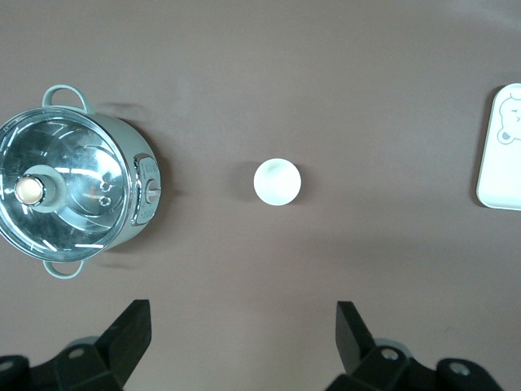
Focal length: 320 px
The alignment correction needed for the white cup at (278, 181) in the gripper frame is 3.5 cm to the right and 5.9 cm up.
